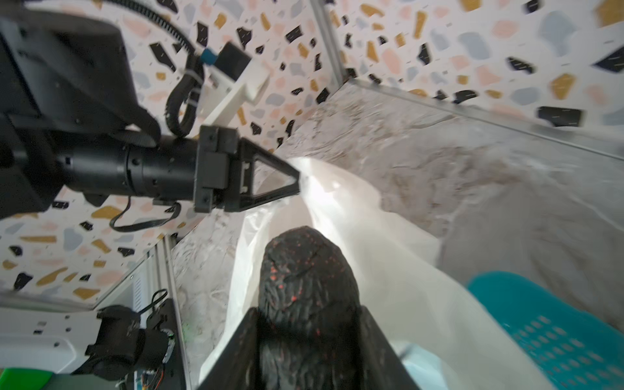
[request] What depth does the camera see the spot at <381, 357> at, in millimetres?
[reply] 66 millimetres
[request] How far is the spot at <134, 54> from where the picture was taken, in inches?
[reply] 18.1 inches
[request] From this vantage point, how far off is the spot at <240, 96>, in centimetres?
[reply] 20.8 centimetres
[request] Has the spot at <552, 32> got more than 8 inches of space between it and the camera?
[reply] yes
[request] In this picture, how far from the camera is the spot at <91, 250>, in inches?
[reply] 22.8 inches
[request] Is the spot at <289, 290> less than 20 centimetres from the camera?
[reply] yes
